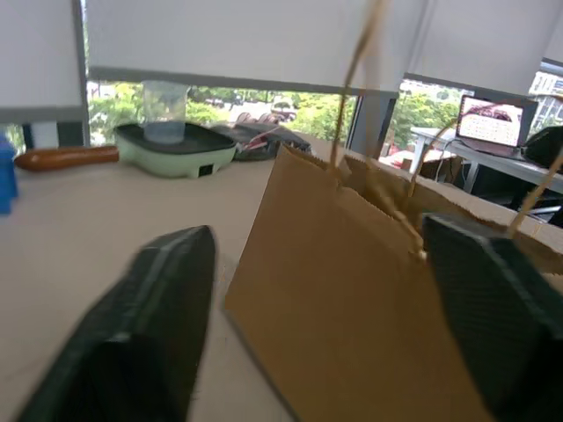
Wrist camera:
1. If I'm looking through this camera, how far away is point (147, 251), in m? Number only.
0.074
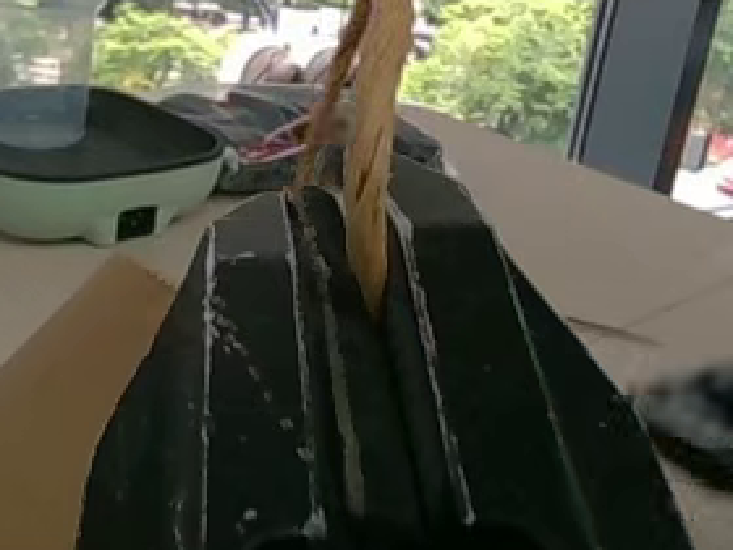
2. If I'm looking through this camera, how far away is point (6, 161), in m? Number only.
0.595
